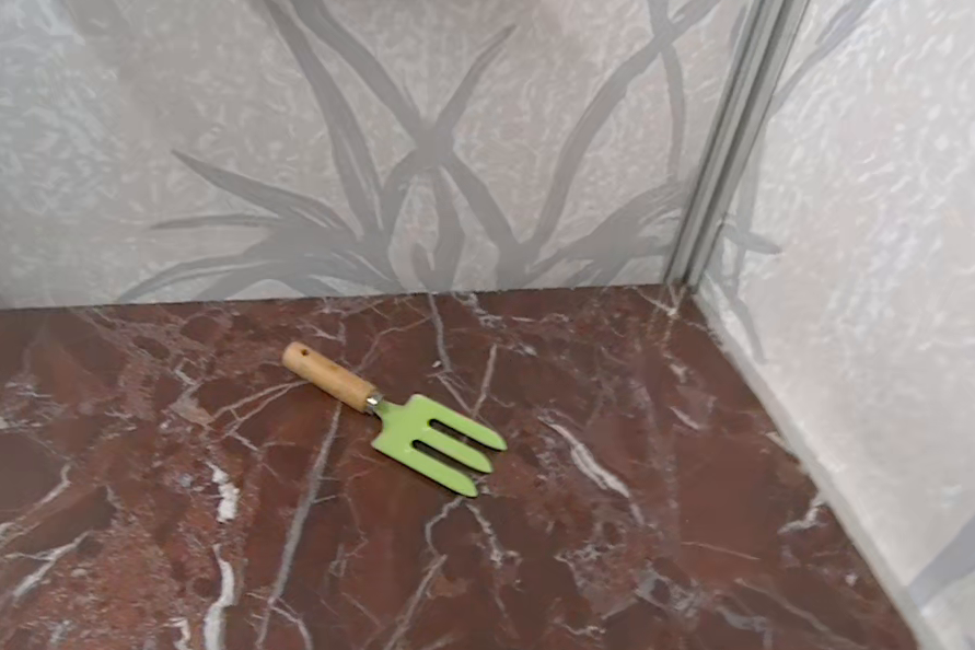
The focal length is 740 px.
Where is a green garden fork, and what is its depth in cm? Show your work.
Position in the image: (414, 440)
Edge pixels: (282, 360), (490, 469)
Size in pixels = √((490 − 282)² + (469 − 360)²) = 235 px
True size ≈ 18.8 cm
Distance = focal length × true size / size in pixels = 740 × 18.8 / 235 = 59.2 cm
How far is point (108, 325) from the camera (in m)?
0.629
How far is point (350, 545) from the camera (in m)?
0.515
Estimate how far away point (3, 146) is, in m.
0.589
